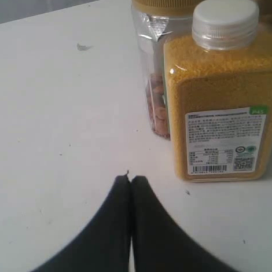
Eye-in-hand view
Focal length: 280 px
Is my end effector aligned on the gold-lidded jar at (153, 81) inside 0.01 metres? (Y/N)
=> N
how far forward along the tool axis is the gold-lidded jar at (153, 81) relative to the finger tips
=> approx. 16.4 centimetres
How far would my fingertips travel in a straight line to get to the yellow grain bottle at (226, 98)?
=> approx. 11.1 centimetres
